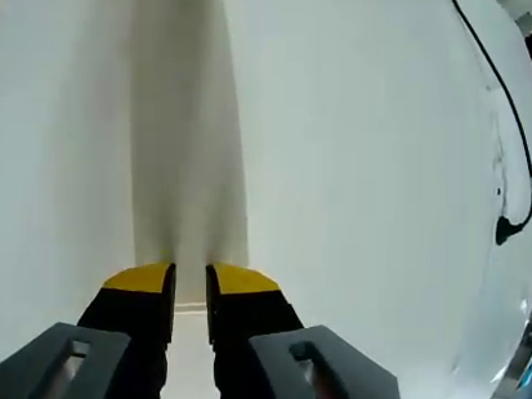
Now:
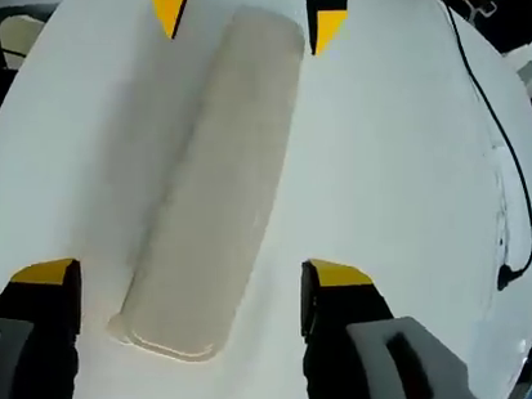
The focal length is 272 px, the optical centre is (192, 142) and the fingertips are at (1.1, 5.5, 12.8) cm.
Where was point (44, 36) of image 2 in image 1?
[1, 8]
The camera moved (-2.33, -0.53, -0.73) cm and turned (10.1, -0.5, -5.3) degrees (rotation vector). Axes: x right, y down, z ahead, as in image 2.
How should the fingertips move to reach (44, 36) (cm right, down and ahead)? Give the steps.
Same point in image 1: (1, 8)
Lens distortion: too large to triangulate
Depth by eye ~ 20.6 cm
Right of the camera ~ -13.3 cm
Down from the camera ~ -9.6 cm
Offset = (right, down, depth) - fingertips = (-13.3, -9.6, 20.6) - (1.1, 5.5, 12.8) = (-14.4, -15.1, 7.8) cm
Is that point where the fingertips would close? no
